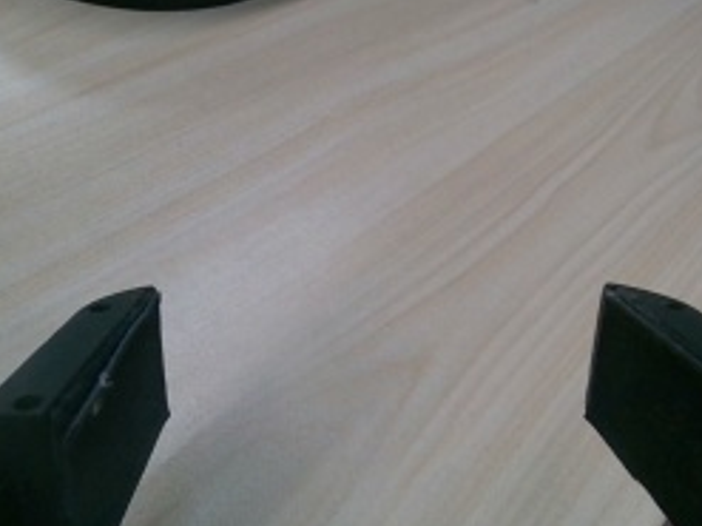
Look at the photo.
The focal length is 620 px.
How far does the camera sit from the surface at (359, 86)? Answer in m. around 0.21 meters
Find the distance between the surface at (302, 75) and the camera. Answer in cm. around 20 centimeters
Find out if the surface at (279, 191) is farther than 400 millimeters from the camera nope
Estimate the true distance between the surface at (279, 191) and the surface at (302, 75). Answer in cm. around 5 centimeters
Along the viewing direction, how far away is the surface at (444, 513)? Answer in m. around 0.14 meters
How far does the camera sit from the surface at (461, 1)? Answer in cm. around 25 centimeters
